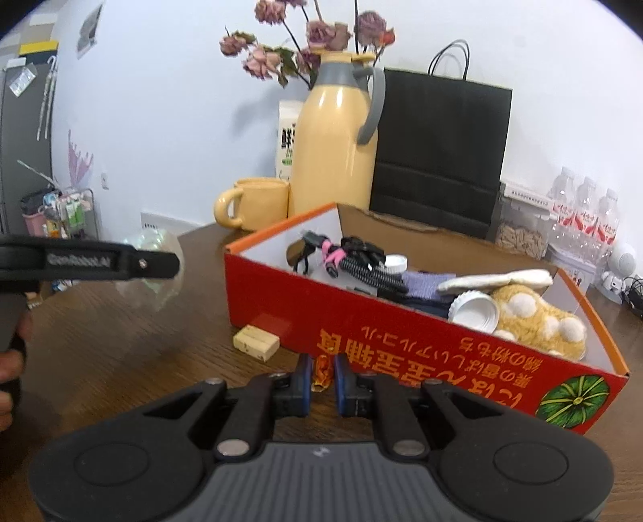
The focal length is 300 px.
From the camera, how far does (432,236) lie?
1.191 ft

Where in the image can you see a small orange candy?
(322, 372)

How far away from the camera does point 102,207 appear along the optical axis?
1249 mm

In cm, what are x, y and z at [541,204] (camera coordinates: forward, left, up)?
(38.5, -36.3, 14.1)

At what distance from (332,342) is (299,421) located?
2.40 inches

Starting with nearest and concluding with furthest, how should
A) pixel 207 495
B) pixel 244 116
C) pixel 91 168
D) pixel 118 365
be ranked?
pixel 207 495, pixel 118 365, pixel 244 116, pixel 91 168

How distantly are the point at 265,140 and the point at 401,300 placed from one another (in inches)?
25.76

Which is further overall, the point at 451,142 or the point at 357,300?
the point at 451,142

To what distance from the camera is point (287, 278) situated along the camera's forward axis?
0.201m

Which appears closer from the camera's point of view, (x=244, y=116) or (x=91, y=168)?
(x=244, y=116)

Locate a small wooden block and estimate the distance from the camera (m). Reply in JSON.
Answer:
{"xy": [257, 343], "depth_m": 0.221}

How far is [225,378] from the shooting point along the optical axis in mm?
201

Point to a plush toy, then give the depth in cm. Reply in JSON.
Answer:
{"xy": [539, 321], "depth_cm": 18.9}

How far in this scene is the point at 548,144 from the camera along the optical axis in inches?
17.27

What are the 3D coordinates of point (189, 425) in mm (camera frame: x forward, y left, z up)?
(60, 31, -32)

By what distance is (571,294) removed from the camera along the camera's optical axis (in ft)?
0.813

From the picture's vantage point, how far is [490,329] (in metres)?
0.205

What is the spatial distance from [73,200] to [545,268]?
1.823 meters

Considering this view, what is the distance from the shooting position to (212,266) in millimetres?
357

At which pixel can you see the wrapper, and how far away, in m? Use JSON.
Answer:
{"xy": [155, 290], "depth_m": 0.184}

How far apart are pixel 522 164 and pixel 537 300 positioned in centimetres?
47.4

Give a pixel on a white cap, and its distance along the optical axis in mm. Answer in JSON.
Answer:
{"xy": [474, 311], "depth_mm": 203}
